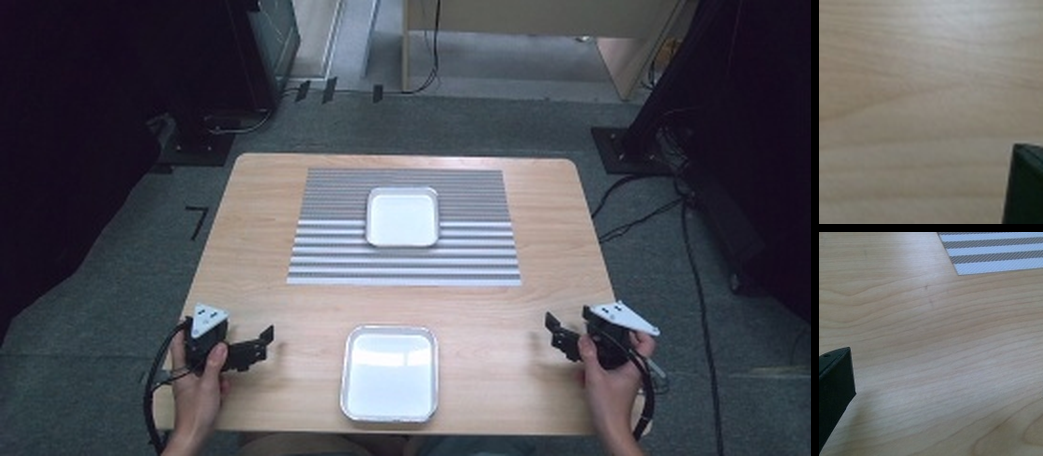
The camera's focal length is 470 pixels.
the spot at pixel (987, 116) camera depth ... 16.7 cm
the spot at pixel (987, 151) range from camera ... 15.7 cm
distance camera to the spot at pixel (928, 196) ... 14.4 cm
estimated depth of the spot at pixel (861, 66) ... 17.6 cm
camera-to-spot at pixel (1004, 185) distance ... 15.0 cm
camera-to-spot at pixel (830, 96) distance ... 16.5 cm
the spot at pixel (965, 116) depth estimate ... 16.6 cm
